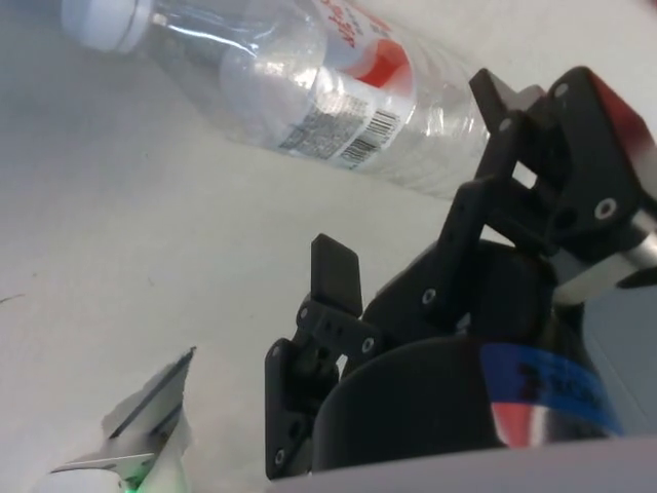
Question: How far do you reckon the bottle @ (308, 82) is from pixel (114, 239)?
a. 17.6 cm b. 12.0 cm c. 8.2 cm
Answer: a. 17.6 cm

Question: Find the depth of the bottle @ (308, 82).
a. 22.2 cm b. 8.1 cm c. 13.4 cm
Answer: a. 22.2 cm

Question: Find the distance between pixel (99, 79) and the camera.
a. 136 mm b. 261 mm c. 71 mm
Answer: b. 261 mm

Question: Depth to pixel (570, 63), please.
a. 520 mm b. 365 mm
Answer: b. 365 mm

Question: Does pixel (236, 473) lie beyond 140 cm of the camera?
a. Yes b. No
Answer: b. No

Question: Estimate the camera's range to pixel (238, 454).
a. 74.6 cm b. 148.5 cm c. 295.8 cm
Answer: a. 74.6 cm

